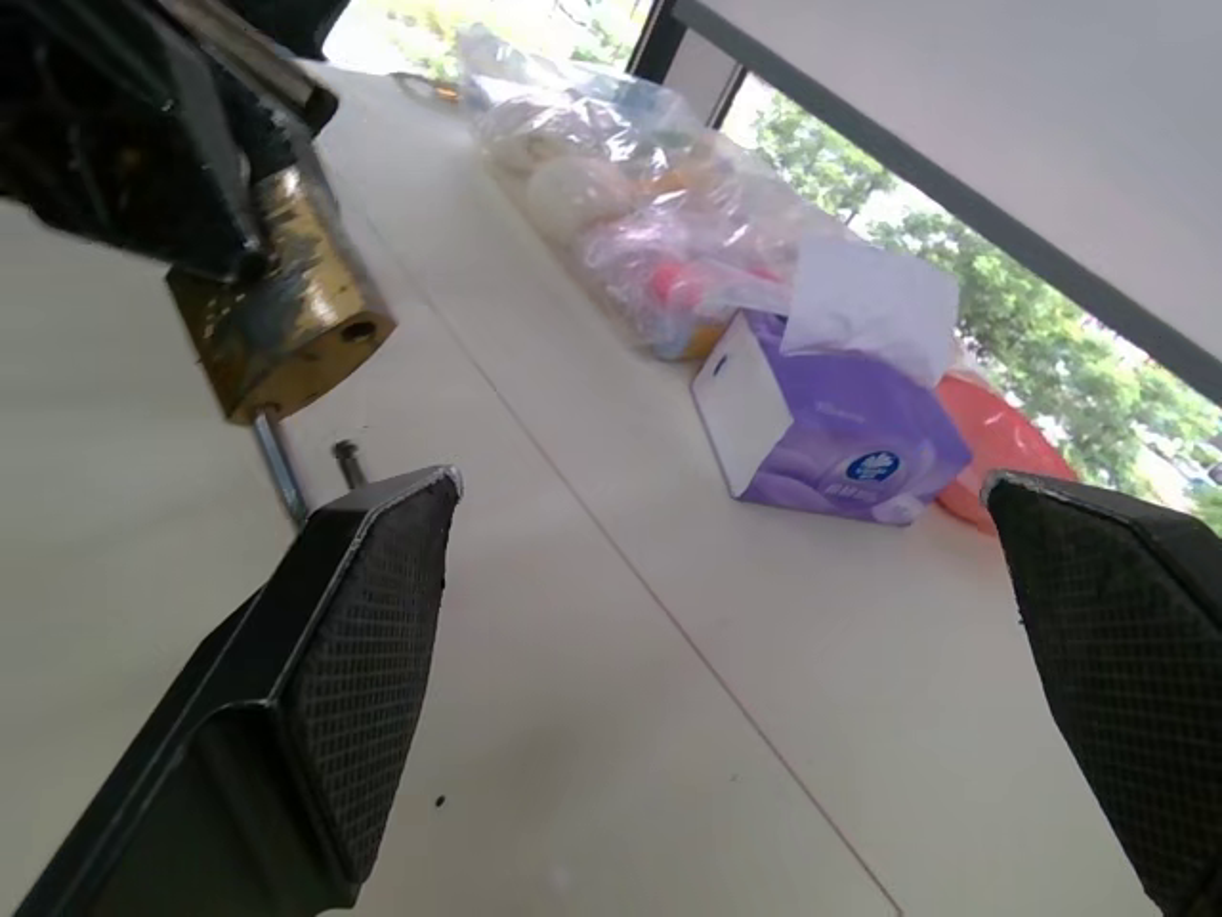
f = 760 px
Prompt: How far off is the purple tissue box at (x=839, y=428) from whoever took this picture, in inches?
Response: The purple tissue box at (x=839, y=428) has a depth from the camera of 15.5 inches.

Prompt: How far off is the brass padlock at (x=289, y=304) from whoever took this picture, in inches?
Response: The camera sees the brass padlock at (x=289, y=304) at a depth of 4.2 inches.

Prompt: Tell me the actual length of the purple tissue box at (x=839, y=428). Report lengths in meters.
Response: Physically, the purple tissue box at (x=839, y=428) is about 0.160 meters in length.

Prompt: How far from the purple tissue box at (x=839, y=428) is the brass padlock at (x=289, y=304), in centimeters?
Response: The estimated distance from the purple tissue box at (x=839, y=428) to the brass padlock at (x=289, y=304) is 33.3 centimeters.

